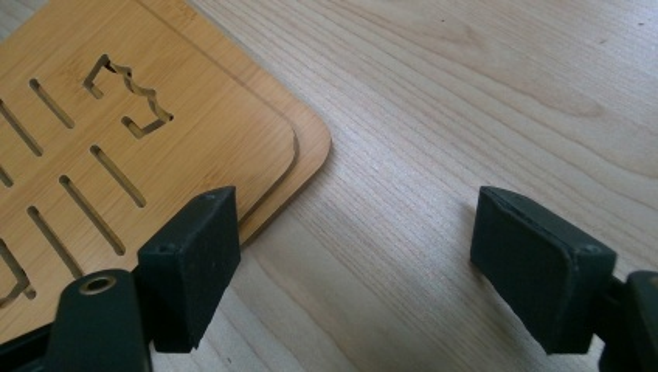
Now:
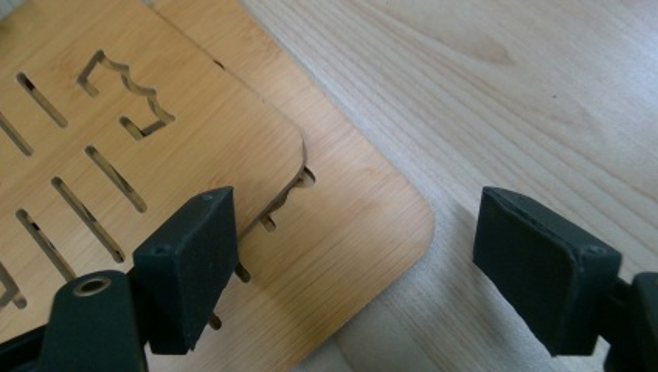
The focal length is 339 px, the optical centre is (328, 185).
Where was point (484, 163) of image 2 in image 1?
[382, 86]
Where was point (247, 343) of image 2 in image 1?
hidden
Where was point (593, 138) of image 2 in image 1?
[479, 51]
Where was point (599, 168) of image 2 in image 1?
[486, 76]
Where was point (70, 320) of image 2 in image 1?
on the gripper
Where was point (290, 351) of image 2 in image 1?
hidden
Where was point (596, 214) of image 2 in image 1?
[484, 116]
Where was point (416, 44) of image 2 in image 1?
out of view
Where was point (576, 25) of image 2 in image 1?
out of view
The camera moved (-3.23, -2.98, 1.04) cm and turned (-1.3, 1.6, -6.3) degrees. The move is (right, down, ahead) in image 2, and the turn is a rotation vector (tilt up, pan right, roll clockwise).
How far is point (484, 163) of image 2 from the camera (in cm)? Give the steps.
Same point in image 1: (382, 86)
Lens distortion: small
With the camera's turn undone = (382, 86) rotated by (1.3, -1.6, 6.3) degrees = (384, 84)
Shift in x = 384 - 484 = -100 px
Pixels from centre = 384 - 328 = 56 px
Depth = (focal length · move right - pixels from centre · move ahead) / shift = (339 · (-3.23) - 56 · 1.04) / (-100) = (-1094.97 - 58.24) / (-100) = -1153.21 / (-100) = 11.5 cm
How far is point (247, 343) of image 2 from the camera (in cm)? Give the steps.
Same point in image 1: hidden, so can't triangulate
Estimated depth ≈ 9.8 cm
